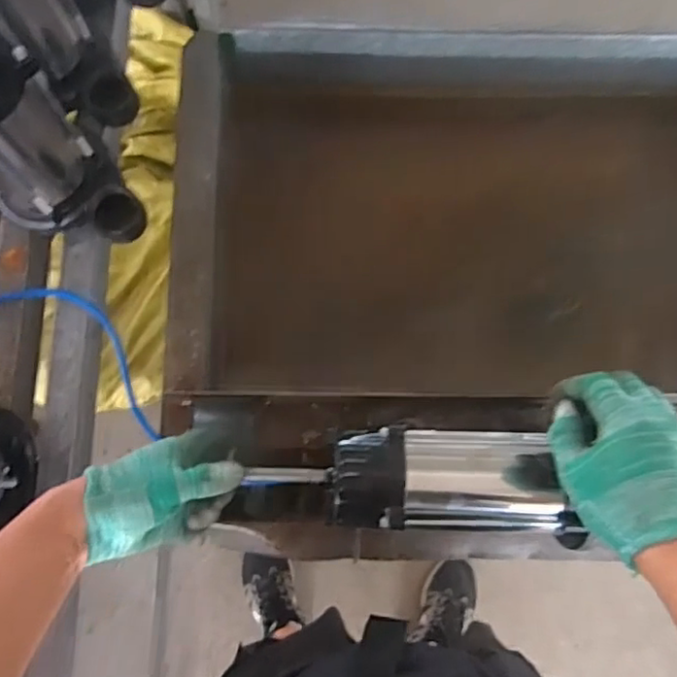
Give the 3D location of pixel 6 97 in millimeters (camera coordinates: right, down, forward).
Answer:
(-264, -190, 498)

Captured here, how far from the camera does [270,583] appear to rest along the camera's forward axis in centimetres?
123.4

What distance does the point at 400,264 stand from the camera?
2.791 ft

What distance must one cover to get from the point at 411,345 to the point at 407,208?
0.608 ft

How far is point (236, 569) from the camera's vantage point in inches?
51.18

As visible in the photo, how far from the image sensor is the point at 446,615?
1.214 meters

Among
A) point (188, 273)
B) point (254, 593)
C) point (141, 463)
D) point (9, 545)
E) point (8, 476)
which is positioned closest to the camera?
point (9, 545)

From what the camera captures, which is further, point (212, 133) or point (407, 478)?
point (212, 133)

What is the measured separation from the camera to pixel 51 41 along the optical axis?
62.8 cm

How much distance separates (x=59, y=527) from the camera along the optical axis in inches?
17.24

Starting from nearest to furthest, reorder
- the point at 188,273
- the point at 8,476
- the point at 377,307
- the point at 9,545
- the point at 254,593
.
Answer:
the point at 9,545 → the point at 8,476 → the point at 188,273 → the point at 377,307 → the point at 254,593

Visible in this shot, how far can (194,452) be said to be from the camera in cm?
52.7

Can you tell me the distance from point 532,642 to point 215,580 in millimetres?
706

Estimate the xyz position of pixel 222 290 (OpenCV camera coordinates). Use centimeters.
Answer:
(-13.9, -5.5, 75.0)

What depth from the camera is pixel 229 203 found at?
0.761 m

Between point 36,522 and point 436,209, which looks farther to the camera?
point 436,209

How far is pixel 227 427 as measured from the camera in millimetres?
600

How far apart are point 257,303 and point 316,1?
148.7 cm

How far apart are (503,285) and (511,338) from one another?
0.237 feet

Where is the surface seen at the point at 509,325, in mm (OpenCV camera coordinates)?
(224, -14, 836)

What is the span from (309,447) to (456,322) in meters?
0.322

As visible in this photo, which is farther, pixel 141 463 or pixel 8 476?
pixel 8 476

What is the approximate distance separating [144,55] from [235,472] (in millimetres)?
1106
